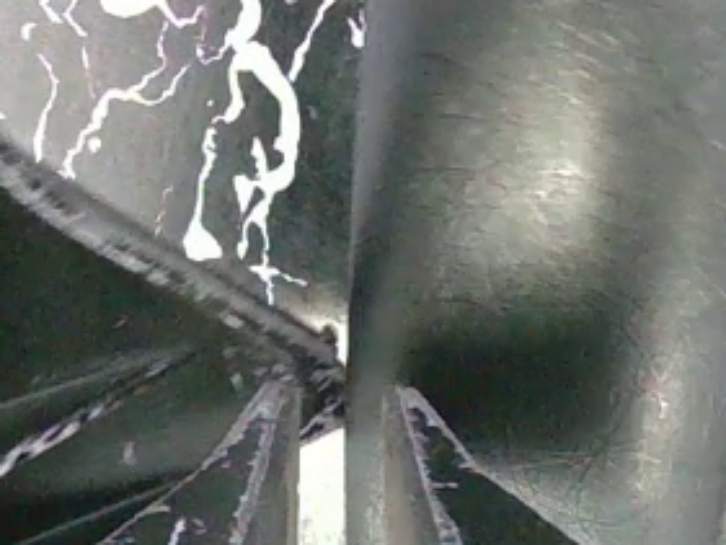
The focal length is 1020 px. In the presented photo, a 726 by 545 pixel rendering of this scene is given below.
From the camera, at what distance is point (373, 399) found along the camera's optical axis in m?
0.160

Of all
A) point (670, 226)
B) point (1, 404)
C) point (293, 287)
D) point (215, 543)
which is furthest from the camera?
point (293, 287)

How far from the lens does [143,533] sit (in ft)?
0.299

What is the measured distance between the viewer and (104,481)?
0.442ft

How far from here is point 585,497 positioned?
164mm

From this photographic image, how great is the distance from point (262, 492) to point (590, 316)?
0.069 m

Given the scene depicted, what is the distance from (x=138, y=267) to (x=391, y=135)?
0.045 metres

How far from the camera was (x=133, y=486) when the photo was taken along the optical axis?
0.453 ft

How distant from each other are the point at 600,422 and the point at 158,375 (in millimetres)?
71

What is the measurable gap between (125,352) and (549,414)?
0.065m

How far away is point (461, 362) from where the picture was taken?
150 mm

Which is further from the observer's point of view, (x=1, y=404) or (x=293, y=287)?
(x=293, y=287)

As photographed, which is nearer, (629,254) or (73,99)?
(629,254)

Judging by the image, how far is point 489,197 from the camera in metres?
0.143

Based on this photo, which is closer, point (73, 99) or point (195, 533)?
point (195, 533)

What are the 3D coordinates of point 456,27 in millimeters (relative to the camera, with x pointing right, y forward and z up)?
(15, 161, 39)

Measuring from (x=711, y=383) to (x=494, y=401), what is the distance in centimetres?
3.6

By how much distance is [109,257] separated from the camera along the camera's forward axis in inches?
4.93

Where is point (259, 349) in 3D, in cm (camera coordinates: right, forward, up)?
(-1.5, 14.9, -1.1)

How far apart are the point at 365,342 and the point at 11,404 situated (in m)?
0.057

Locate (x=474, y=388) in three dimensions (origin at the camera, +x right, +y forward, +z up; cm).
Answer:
(1.6, 15.0, -1.7)

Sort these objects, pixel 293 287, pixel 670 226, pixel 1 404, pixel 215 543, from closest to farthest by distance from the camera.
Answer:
pixel 215 543 < pixel 1 404 < pixel 670 226 < pixel 293 287

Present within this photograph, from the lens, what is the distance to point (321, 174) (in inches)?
7.42
